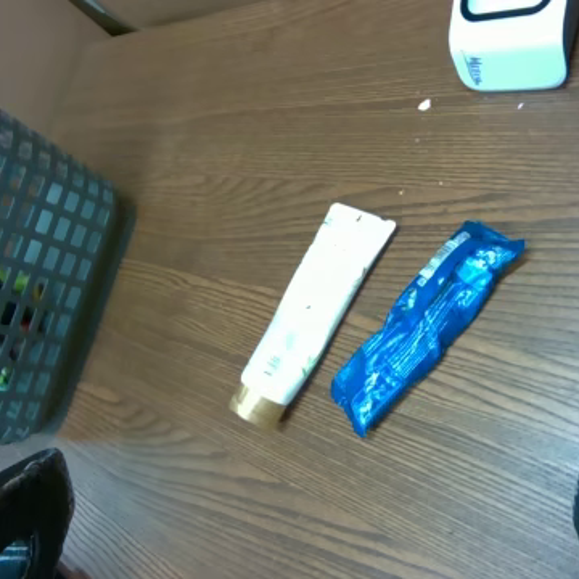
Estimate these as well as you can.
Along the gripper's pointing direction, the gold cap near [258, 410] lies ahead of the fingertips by 11.6 in.
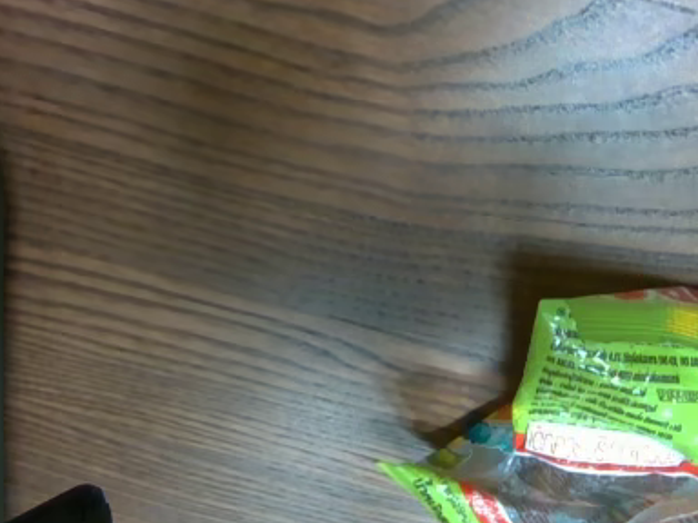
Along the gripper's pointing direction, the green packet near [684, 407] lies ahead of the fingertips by 2.4 in.
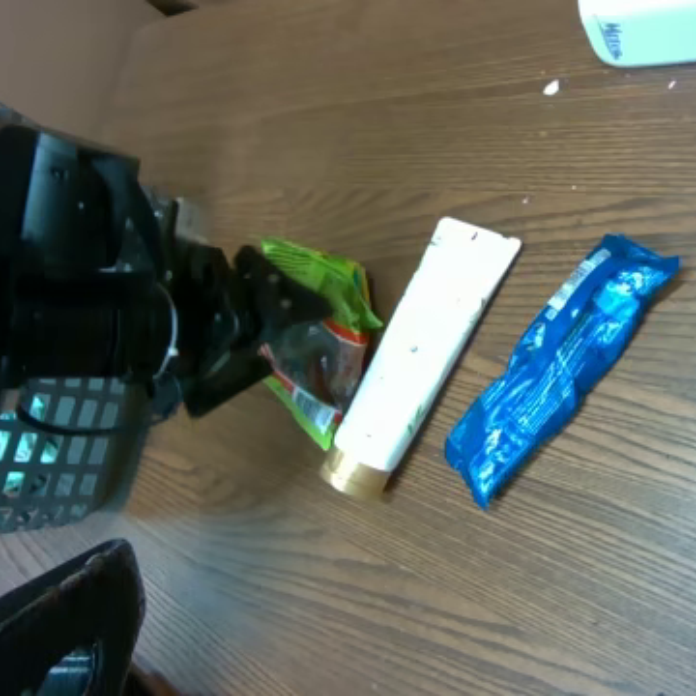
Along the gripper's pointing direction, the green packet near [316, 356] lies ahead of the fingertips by 14.6 in.
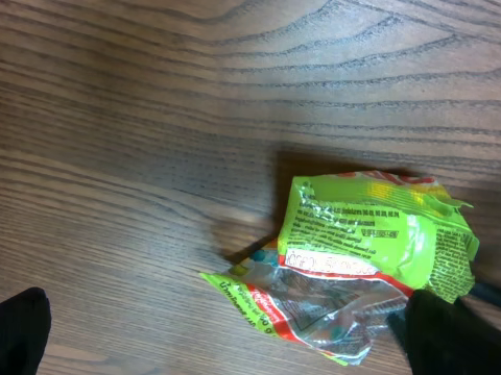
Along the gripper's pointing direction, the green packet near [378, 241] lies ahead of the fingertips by 2.5 in.
